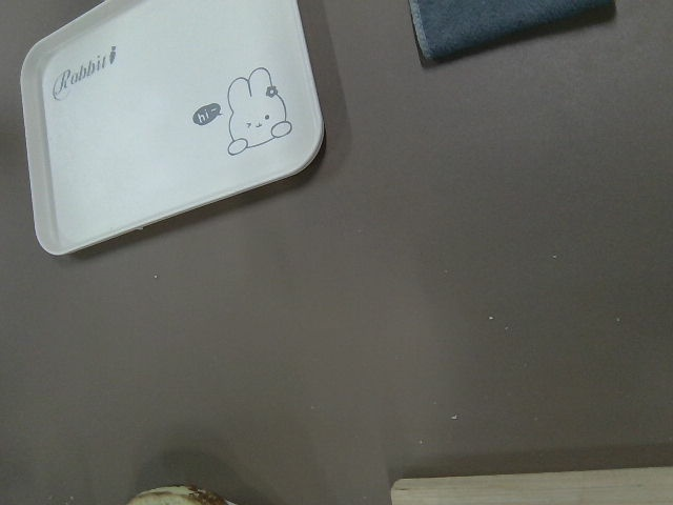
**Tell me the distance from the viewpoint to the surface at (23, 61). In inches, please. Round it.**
20 in

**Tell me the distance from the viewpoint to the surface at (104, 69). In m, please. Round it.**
0.46 m

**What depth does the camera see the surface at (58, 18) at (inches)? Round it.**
20 in

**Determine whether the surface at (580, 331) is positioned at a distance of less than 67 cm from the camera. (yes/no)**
yes

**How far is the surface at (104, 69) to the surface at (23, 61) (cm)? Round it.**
12 cm

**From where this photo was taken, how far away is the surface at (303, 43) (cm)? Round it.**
38 cm

